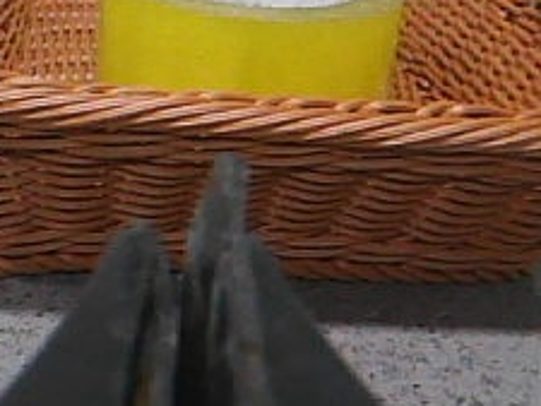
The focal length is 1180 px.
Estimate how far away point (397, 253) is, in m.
0.338
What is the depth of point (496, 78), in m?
0.435
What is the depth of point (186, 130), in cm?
29.3
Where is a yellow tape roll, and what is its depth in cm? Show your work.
Location: (207, 18)
Endpoints: (102, 8), (397, 29)
Size in pixels = √((397 − 102)² + (29 − 8)²) = 296 px
Real size ≈ 10.3 cm
Depth = focal length × real size ÷ size in pixels = 1180 × 10.3 ÷ 296 = 41.1 cm
